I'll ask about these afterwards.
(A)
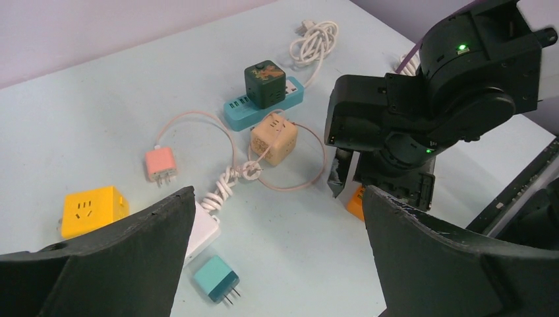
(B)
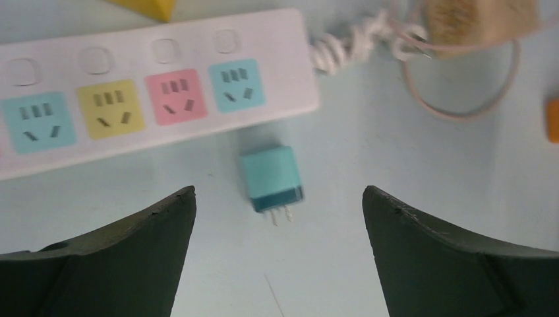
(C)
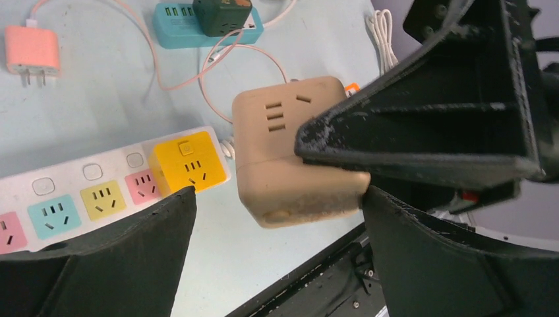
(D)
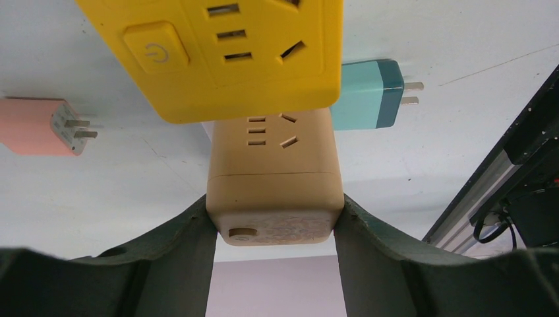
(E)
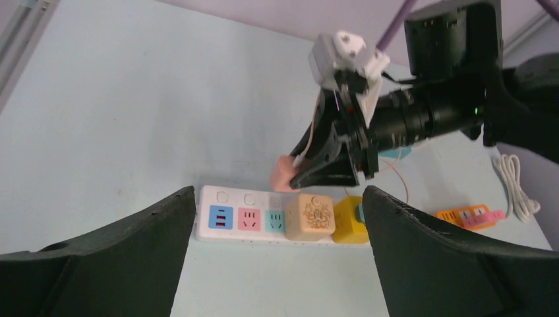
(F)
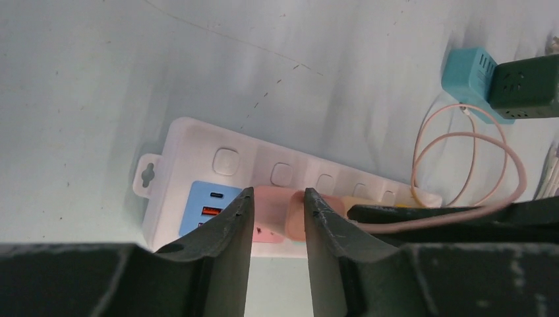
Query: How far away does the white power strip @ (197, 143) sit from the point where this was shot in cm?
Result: 15.9
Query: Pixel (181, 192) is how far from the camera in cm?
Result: 15.8
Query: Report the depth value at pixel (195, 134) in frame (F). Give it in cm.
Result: 15.8
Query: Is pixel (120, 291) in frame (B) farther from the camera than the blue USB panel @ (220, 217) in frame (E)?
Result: No.
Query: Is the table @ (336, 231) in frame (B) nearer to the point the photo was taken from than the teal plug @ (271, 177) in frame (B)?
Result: No.
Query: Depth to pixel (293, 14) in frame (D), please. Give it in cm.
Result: 6.3
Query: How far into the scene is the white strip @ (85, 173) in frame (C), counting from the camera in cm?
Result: 28.9
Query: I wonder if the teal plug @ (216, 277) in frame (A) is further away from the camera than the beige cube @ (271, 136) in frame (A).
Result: No.
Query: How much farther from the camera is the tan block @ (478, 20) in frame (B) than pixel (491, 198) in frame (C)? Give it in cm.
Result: 9.4
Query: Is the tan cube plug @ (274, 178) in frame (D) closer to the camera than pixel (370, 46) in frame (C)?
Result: Yes.
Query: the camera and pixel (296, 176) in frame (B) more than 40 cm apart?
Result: No.
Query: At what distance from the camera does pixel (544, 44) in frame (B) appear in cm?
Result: 30.7
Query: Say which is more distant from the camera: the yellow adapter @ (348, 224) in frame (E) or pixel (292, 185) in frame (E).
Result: yellow adapter @ (348, 224) in frame (E)
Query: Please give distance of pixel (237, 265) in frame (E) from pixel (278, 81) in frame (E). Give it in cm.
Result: 40.1
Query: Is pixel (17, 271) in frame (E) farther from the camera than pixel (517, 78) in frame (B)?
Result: No.
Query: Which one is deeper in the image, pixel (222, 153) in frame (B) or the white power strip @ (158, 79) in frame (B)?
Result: pixel (222, 153) in frame (B)
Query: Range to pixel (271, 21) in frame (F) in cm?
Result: 20.5
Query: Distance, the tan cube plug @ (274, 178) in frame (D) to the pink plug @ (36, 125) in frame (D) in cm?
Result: 18.0
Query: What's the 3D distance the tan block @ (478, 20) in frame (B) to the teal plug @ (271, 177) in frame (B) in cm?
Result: 20.3
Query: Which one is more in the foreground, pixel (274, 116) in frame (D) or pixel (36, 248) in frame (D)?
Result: pixel (274, 116) in frame (D)
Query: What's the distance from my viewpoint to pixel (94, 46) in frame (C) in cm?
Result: 34.9
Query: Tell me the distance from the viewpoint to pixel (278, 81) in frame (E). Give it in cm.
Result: 63.7
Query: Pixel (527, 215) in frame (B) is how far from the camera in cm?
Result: 31.8
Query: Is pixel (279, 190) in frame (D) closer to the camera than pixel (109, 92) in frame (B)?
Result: Yes.
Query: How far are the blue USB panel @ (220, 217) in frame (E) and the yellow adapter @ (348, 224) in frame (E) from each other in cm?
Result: 18.9
